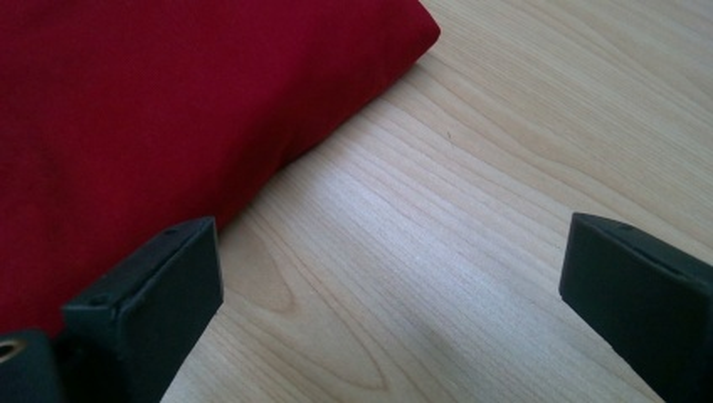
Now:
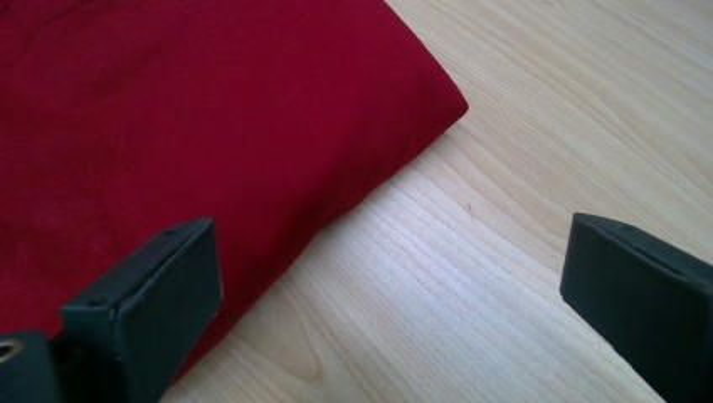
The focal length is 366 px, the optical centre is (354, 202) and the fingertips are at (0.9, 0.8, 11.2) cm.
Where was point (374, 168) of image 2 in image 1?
[338, 102]
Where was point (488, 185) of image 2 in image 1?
[468, 113]
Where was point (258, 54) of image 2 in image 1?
out of view
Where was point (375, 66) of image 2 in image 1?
out of view
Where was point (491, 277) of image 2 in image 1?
[476, 203]
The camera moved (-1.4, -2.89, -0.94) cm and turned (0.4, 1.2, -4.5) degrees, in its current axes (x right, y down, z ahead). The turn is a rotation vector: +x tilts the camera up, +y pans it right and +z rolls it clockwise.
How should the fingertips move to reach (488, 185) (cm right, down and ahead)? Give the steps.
Same point in image 1: (468, 113)
Lens distortion: small
Without the rotation = (468, 113) rotated by (-0.4, -1.2, 4.5) degrees = (466, 125)
Disparity in y = 125 - 185 = -60 px
Pixels from centre = 125 - 202 = -77 px
Depth = (focal length * move down - pixels from centre * move ahead) / disparity = (366 * (-2.89) - (-77) * (-0.94)) / (-60) = (-1057.74 - 72.38) / (-60) = -1130.12 / (-60) = 18.8 cm
Right of the camera = (x - centre x) * depth / focal length = (488 - 354) * 18.8 / 366 = 6.9 cm
Down from the camera = (y - centre y) * depth / focal length = (185 - 202) * 18.8 / 366 = -0.9 cm
Offset = (right, down, depth) - fingertips = (6.9, -0.9, 18.8) - (0.9, 0.8, 11.2) = (6.0, -1.7, 7.6) cm
Is that point where the fingertips would close? no
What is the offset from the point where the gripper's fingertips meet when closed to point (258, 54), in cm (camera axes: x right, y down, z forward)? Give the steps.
Same point in image 1: out of view, so can't triangulate
Depth ~ 15.0 cm
Right of the camera = (x - centre x) * depth / focal length = (258 - 354) * 15.0 / 366 = -3.9 cm
Down from the camera = (y - centre y) * depth / focal length = (54 - 202) * 15.0 / 366 = -6.1 cm
Offset = (right, down, depth) - fingertips = (-3.9, -6.1, 15.0) - (0.9, 0.8, 11.2) = (-4.8, -6.9, 3.8) cm
Is that point where the fingertips would close? no
